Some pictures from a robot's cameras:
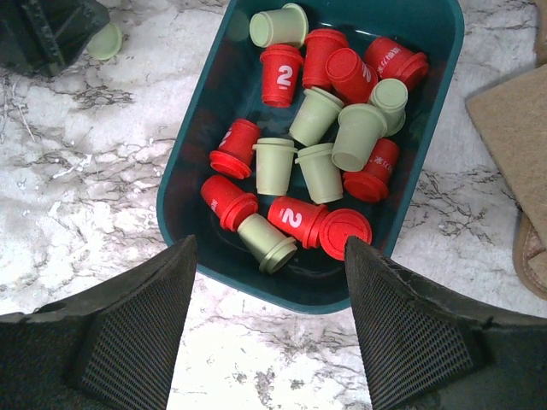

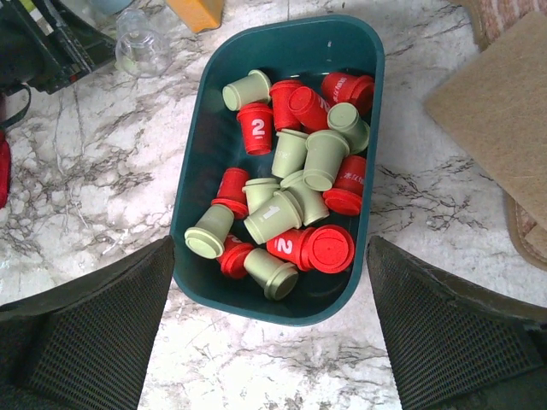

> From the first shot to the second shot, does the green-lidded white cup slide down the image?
yes
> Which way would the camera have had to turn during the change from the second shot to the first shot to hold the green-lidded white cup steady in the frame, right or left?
right
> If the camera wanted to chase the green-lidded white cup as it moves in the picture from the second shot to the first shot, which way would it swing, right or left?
right
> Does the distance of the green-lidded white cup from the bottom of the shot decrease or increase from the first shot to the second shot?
decrease
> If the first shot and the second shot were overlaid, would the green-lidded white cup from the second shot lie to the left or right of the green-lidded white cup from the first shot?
left
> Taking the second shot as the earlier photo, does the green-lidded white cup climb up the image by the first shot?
yes
